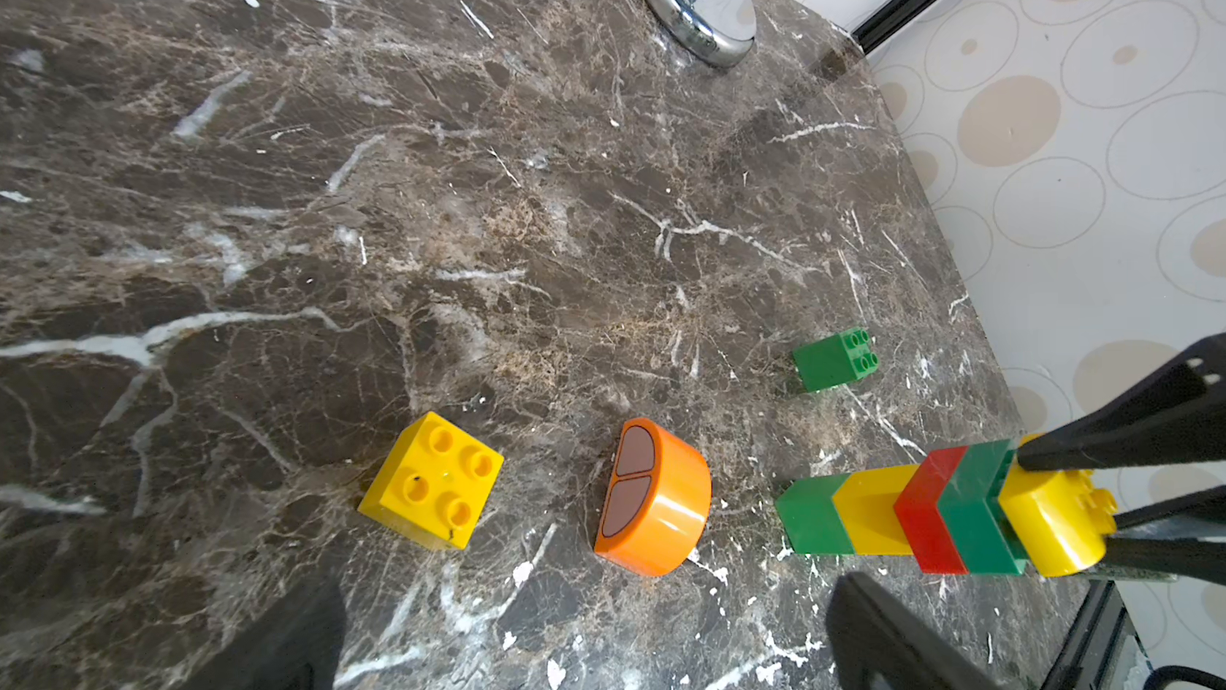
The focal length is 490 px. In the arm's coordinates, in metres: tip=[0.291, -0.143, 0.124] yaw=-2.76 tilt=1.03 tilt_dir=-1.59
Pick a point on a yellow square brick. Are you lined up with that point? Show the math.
Yellow square brick: pixel (429, 482)
Going straight down, the gripper lands at: (416, 587)
Gap right in the image ~ -0.012 m, after correcting for the viewing angle (in raw pixels, the point is right of the landing spot)
Gap up in the image ~ 0.030 m
Image right, in the arm's axes = (cos(yaw), sin(yaw)) = (cos(-2.76), sin(-2.76)) = (-0.928, -0.372)
Image up, in the arm's axes = (-sin(yaw), cos(yaw)) = (0.372, -0.928)
Move = gap right * image right + gap up * image up = -0.012 * (-0.928, -0.372) + 0.030 * (0.372, -0.928) = (0.022, -0.023) m
Target = tip + move = (0.291, -0.143) + (0.022, -0.023) = (0.313, -0.166) m
Length of the move = sqrt(0.022**2 + (-0.023)**2) = 0.032 m
Lined up (within 0.02 m)? 0.032 >= 0.02, so no
